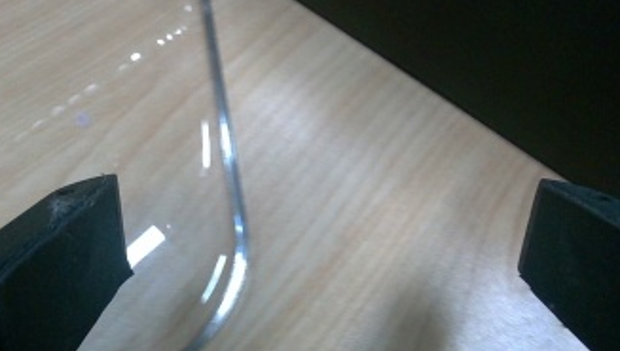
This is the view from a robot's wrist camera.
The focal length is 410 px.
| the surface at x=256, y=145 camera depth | 0.138 m |
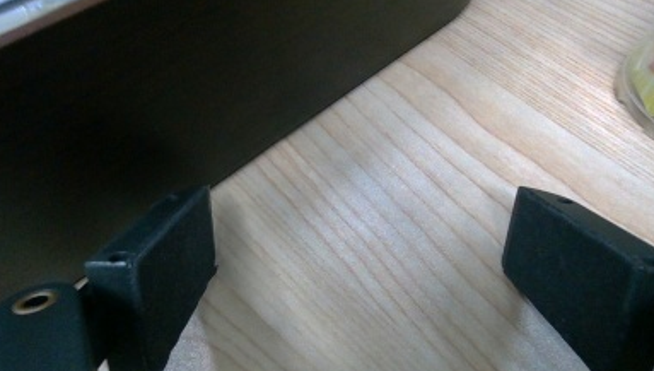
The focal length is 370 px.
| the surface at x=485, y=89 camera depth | 0.131 m |
